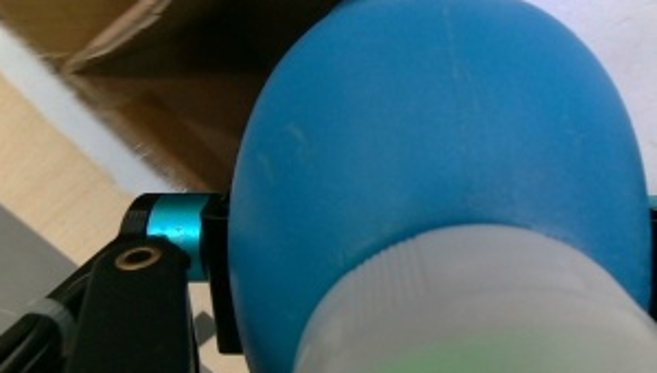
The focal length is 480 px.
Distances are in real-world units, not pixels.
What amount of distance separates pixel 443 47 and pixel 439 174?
0.025 meters

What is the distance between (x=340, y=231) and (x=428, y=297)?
0.024 meters

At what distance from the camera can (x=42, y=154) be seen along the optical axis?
1.211 ft

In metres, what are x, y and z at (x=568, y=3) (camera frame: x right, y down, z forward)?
(0.140, -0.107, 0.260)

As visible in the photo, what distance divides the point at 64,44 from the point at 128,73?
22mm

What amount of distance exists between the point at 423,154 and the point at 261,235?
0.109 feet

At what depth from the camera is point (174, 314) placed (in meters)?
0.075

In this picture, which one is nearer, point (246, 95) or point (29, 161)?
point (246, 95)

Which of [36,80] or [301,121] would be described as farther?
[36,80]

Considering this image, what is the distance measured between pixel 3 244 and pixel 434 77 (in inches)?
61.81

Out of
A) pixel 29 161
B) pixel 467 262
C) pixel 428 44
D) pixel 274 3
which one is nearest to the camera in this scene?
pixel 467 262

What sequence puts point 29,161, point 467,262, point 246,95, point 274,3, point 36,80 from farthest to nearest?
point 29,161 > point 36,80 > point 274,3 > point 246,95 > point 467,262

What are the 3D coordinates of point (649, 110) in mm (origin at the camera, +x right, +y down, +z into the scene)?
(205, -48, 283)

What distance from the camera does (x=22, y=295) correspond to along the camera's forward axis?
4.697 feet

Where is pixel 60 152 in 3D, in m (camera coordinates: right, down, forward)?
(-0.197, -0.026, 0.368)

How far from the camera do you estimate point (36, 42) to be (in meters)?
0.146

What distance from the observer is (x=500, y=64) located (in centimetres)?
8.4

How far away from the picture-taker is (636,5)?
0.259 metres

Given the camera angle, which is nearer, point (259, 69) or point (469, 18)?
point (469, 18)

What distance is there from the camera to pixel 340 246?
0.082 meters

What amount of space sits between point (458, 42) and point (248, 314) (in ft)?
0.210

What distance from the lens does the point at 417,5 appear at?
9.1 cm

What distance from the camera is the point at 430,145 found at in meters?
0.080
